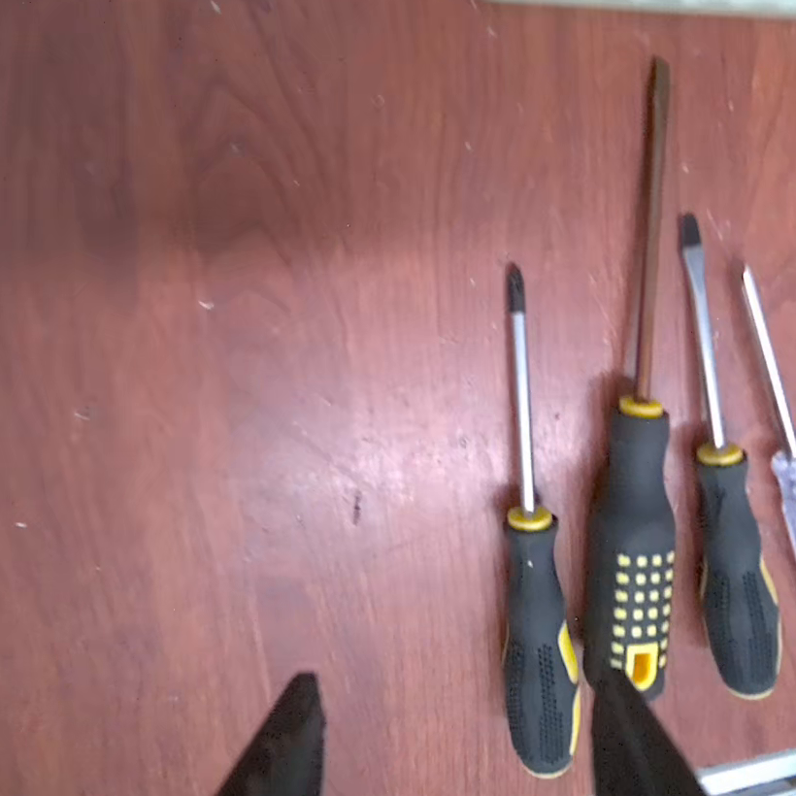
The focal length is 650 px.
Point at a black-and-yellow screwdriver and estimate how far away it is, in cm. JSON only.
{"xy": [539, 650], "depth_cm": 21.2}
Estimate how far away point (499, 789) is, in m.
0.244
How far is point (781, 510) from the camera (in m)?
0.242
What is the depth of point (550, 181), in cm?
19.9
